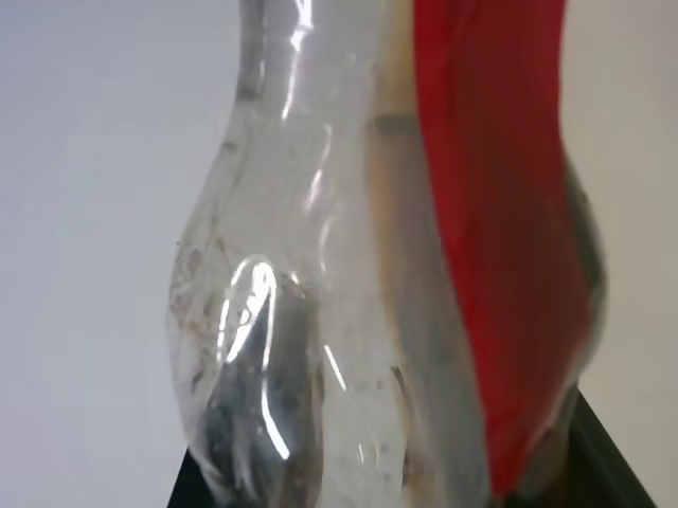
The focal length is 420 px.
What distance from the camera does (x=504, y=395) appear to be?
0.12 meters

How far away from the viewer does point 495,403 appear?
113 millimetres

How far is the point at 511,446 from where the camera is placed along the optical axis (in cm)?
10.7
